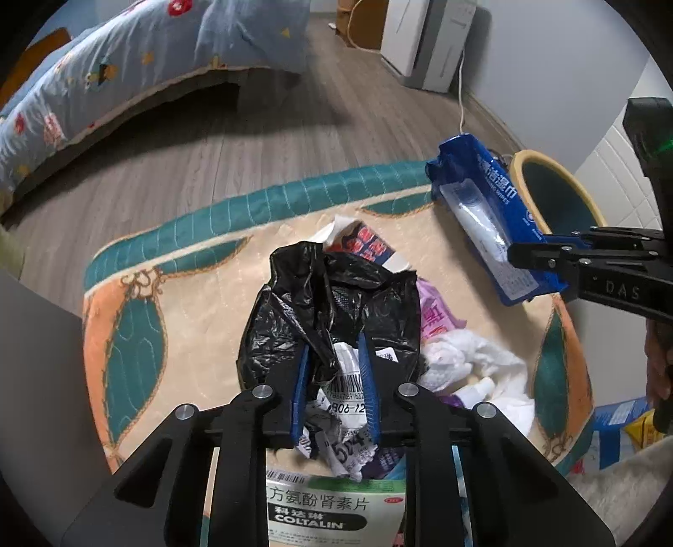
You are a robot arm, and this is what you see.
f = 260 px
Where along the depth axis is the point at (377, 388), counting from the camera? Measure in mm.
Close to 83 mm.
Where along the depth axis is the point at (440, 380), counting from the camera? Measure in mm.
Close to 166 mm.
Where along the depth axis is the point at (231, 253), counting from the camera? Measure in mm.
Close to 213 mm.
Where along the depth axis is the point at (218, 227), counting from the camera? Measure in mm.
Close to 216 mm.
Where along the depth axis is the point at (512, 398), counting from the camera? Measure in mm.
Close to 164 mm.
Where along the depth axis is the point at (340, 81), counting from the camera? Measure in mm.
Close to 841 mm.
